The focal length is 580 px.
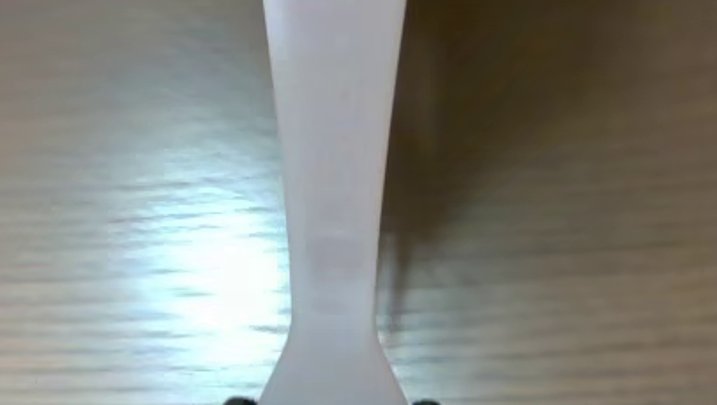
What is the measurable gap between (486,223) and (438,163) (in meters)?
0.016

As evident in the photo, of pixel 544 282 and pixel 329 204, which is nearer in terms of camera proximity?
pixel 329 204

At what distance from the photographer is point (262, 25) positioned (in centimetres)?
10.6

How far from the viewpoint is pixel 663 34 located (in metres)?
0.103

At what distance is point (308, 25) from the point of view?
0.071 m

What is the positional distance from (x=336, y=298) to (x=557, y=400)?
78 millimetres

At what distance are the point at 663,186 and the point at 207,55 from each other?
0.091 metres

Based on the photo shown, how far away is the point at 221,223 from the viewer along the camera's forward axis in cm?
12.2

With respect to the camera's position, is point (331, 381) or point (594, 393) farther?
point (594, 393)

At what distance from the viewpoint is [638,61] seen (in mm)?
105

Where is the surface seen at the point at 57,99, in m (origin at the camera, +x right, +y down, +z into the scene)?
(-0.061, -0.021, 0.114)

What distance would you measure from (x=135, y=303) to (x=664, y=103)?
0.118 m

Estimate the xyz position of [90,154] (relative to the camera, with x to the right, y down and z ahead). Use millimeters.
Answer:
(-56, -10, 117)

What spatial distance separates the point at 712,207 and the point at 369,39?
0.082 meters

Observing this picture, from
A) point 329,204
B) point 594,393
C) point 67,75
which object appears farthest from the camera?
point 594,393

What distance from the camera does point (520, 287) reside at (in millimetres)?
123

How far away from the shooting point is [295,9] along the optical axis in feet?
0.233

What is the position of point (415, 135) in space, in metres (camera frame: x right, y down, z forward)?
(0.011, -0.013, 0.112)

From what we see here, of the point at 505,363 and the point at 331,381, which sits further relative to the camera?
the point at 505,363

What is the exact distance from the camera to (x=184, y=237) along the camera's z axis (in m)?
0.124

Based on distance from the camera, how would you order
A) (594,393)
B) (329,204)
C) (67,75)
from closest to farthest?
(329,204) < (67,75) < (594,393)

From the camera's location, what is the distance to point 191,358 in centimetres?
13.6

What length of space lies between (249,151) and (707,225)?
0.092 m
